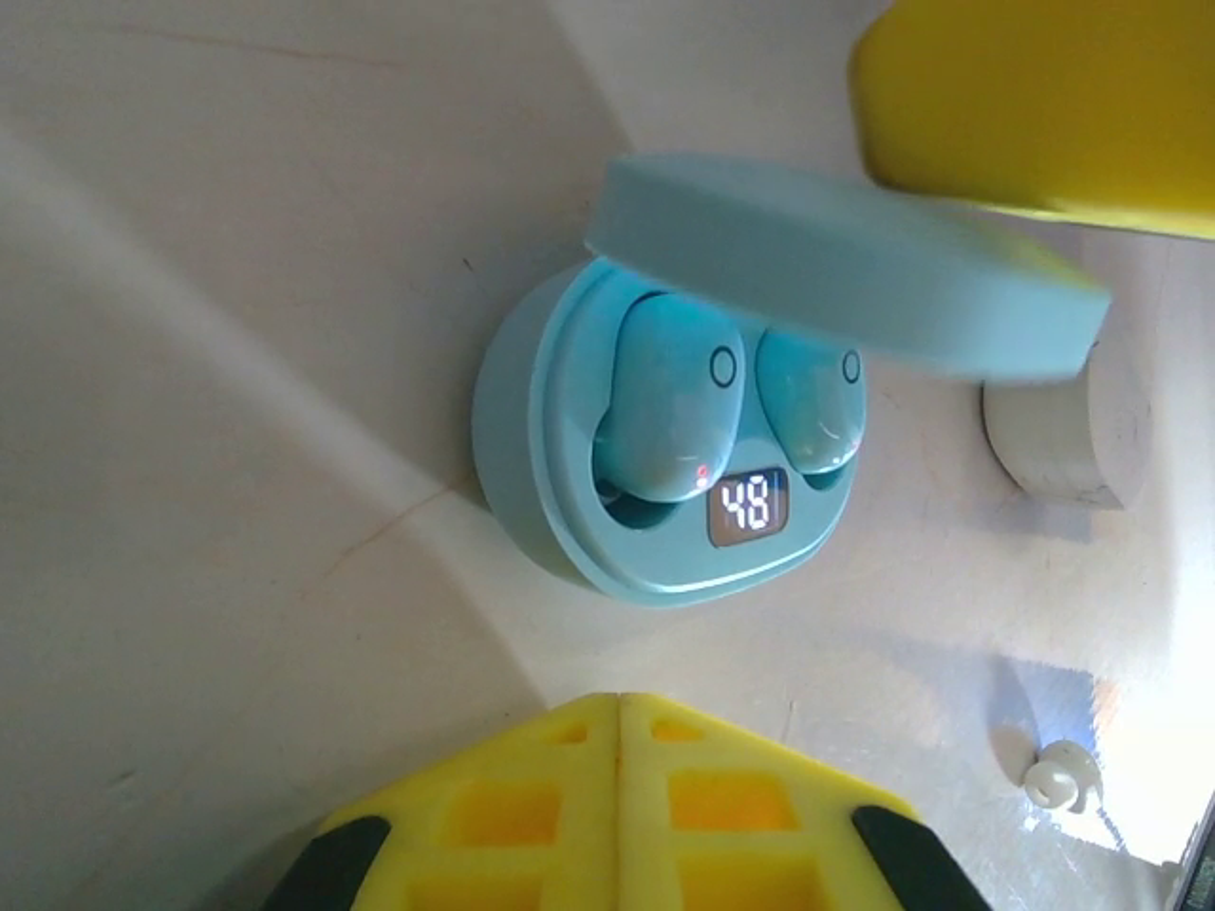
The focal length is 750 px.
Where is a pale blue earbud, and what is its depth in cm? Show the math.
Position in the image: (665, 441)
Endpoints: (611, 387), (739, 414)
Apparent size = sqrt((739 - 611)^2 + (414 - 387)^2) = 131 px
True size ≈ 1.3 cm
Distance = focal length * true size / apparent size = 750 * 1.3 / 131 = 7.4 cm
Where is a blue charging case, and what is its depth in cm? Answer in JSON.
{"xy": [817, 257], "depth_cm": 5.5}
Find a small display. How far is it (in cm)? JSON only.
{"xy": [748, 503], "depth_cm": 8.7}
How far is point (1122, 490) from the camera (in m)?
0.178
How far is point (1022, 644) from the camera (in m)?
0.202
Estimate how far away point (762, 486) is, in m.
0.089
